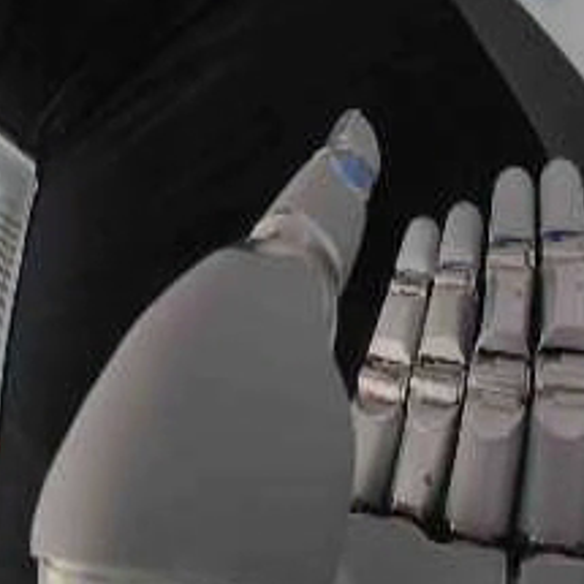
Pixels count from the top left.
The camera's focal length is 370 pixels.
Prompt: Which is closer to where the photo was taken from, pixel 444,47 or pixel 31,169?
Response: Pixel 444,47

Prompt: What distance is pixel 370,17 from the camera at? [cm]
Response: 82.1 centimetres

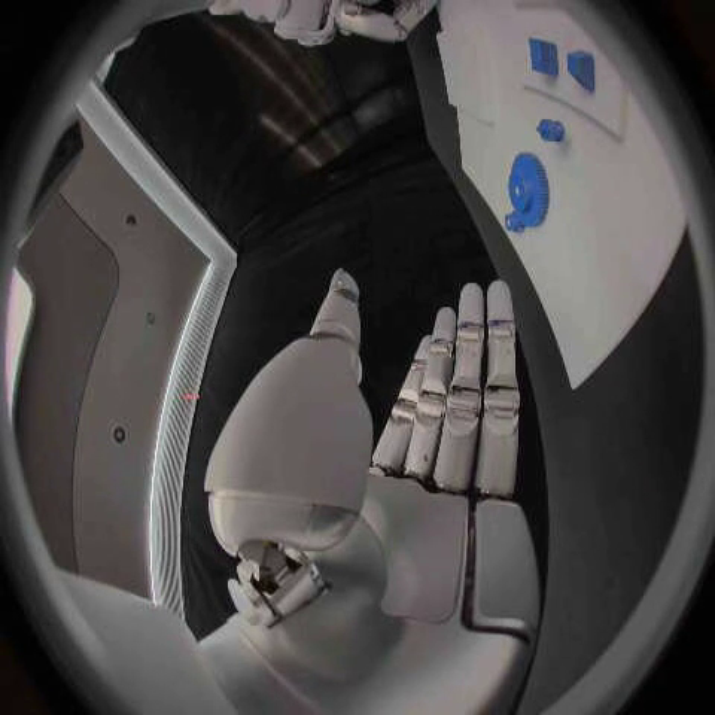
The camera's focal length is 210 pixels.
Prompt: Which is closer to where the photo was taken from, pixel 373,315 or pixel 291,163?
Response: Pixel 373,315

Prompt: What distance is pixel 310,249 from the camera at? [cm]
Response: 106.1 centimetres

